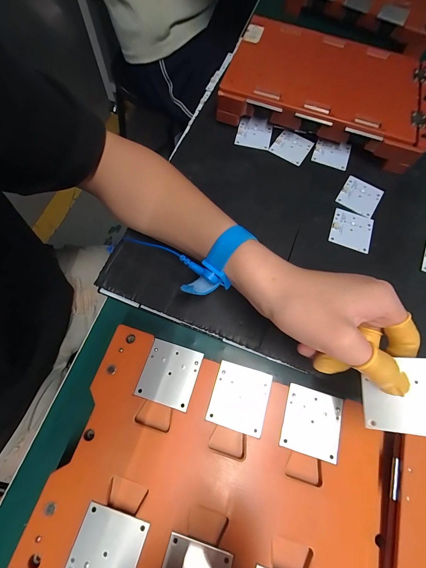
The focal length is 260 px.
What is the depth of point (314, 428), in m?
0.21
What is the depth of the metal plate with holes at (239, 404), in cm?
21.4
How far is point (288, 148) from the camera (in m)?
0.33
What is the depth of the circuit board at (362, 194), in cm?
31.1
